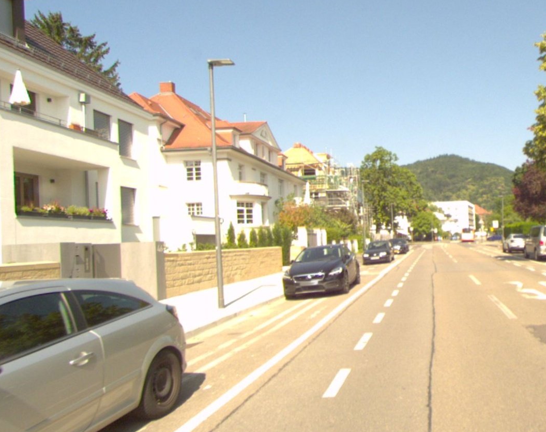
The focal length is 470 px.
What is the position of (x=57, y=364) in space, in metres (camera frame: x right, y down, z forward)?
(-1.40, 1.07, 3.94)

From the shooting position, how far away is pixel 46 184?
67.4ft

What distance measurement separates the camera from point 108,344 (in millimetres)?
4468

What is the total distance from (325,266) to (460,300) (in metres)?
4.28

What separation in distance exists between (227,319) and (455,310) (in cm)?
501

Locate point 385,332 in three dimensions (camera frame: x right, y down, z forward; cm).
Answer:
(200, 204, 802)

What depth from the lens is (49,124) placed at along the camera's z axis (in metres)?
20.9

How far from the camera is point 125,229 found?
23.6m

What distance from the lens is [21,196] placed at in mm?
19843

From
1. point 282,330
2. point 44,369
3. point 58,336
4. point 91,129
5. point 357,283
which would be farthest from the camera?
point 91,129

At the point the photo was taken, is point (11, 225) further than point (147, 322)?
Yes

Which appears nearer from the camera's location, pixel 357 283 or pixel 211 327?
pixel 211 327

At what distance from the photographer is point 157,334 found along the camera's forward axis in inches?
197

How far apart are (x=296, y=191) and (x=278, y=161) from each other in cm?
404

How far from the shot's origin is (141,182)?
24.9 meters

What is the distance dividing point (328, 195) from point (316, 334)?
5491cm

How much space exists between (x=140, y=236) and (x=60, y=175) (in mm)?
4699

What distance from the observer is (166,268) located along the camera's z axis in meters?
15.1

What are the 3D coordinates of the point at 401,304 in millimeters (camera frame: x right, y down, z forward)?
(3112, 2136, 10884)

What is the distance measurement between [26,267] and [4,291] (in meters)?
1.40

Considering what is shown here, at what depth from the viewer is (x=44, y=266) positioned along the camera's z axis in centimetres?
1126

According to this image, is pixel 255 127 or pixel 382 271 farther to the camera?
pixel 255 127

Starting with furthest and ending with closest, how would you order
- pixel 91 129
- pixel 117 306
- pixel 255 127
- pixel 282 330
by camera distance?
pixel 255 127, pixel 91 129, pixel 282 330, pixel 117 306
